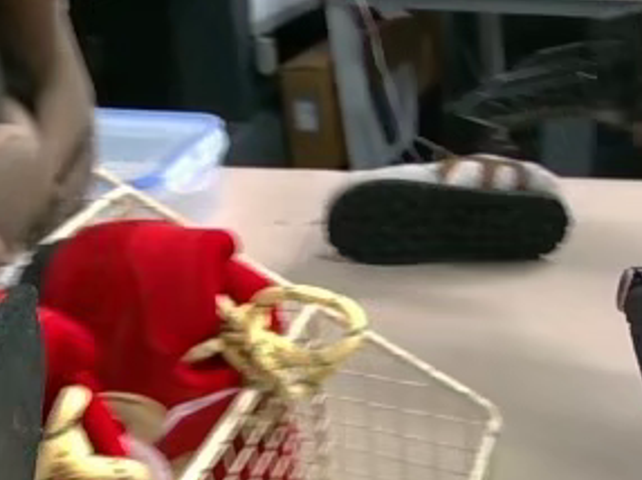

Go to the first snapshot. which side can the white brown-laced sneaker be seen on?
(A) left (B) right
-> B
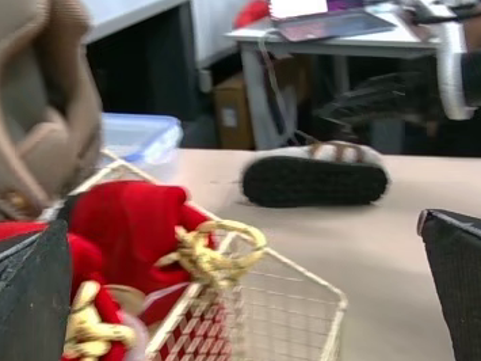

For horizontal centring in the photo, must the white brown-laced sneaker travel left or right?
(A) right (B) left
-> B
